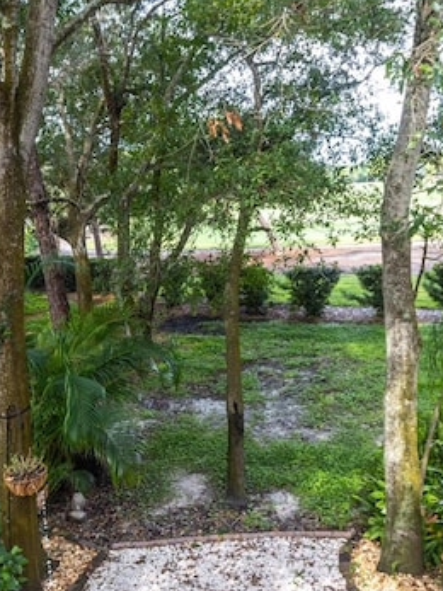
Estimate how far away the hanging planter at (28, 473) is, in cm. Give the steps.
Edges: (2, 476), (48, 476)
Real size ~ 23.9 cm
Size in pixels = 48 - 2 = 46 px
Focal length ~ 560 px
Depth = focal length * real size / size in pixels = 560 * 23.9 / 46 = 291.0 cm
